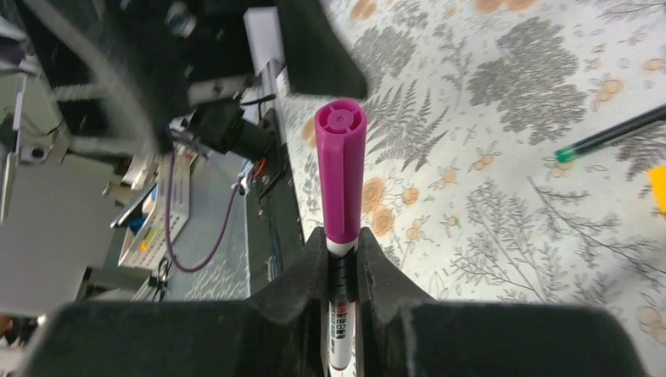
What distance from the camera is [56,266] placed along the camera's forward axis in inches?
82.47

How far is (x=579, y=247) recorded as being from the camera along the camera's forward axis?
222 mm

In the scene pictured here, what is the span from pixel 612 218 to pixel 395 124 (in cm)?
23.6

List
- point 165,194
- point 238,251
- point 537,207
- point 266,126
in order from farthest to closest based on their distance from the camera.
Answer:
point 165,194, point 266,126, point 238,251, point 537,207

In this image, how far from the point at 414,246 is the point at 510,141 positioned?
0.389ft

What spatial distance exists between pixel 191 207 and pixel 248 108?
28.4 centimetres

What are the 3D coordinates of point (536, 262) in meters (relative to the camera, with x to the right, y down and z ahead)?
(0.136, 0.049, 0.239)

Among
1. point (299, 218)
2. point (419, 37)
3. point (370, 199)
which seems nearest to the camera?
point (370, 199)

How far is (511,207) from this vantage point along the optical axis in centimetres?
26.8

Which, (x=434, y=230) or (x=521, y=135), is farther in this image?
(x=434, y=230)

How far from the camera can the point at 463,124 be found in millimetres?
332

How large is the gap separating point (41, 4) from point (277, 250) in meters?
0.396

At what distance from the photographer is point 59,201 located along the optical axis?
2.227m

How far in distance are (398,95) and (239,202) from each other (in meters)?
0.371

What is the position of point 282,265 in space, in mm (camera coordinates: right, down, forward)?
(-66, 101, 481)

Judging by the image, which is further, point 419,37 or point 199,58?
point 419,37

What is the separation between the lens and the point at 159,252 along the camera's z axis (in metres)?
0.909

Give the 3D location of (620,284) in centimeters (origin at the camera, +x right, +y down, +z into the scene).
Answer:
(16.2, 5.4, 19.9)

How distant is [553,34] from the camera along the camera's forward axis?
0.293m

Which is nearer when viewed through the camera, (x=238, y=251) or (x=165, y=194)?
(x=238, y=251)

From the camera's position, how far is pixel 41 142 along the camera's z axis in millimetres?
898

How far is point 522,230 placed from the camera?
25.4cm

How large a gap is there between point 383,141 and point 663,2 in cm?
25.4
